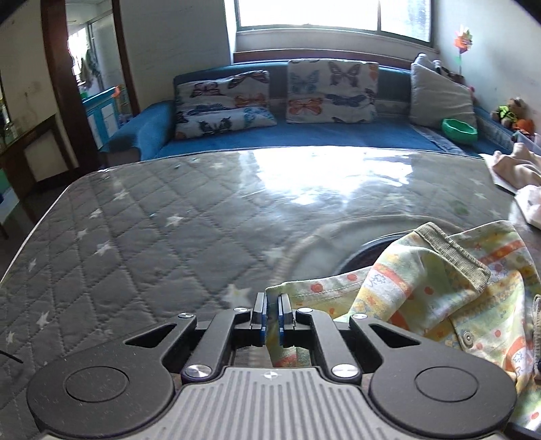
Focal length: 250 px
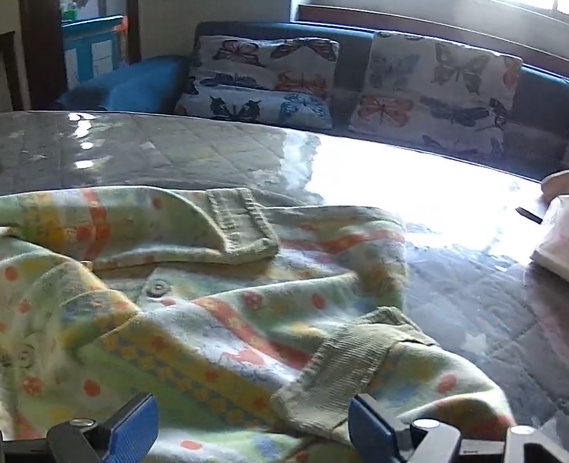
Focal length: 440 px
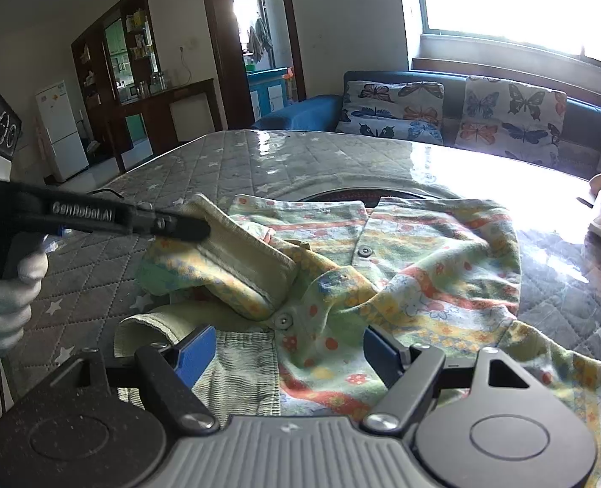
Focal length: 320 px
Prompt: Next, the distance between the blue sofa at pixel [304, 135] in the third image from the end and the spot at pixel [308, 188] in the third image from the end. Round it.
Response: 3 ft

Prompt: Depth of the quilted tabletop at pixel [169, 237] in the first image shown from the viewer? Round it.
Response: 1 ft

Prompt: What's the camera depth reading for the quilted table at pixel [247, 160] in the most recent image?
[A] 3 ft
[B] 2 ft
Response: [B]

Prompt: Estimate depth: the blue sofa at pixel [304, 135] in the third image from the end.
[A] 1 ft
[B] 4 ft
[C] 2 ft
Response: [B]

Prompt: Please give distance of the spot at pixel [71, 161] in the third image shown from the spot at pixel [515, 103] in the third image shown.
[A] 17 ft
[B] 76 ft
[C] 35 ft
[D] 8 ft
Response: [A]

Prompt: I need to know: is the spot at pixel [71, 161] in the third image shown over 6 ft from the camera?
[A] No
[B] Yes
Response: [B]

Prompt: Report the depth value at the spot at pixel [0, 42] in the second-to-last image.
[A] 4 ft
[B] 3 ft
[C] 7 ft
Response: [C]

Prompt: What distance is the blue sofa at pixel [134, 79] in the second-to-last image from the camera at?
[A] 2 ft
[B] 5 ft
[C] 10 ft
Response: [B]

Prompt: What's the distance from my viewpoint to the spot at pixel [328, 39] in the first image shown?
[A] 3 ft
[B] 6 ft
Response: [B]

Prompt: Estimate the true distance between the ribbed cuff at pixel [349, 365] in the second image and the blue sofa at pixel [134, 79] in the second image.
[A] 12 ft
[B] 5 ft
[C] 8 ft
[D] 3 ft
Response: [B]

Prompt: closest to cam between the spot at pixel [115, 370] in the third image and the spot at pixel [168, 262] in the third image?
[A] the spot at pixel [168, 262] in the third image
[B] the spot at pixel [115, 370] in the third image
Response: [B]

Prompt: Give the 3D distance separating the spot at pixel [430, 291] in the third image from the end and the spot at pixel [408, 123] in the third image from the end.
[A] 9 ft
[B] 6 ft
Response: [B]

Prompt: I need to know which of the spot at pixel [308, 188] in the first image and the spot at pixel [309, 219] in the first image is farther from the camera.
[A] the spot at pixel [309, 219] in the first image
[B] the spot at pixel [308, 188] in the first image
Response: [B]

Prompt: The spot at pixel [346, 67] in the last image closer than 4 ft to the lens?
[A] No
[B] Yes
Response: [A]

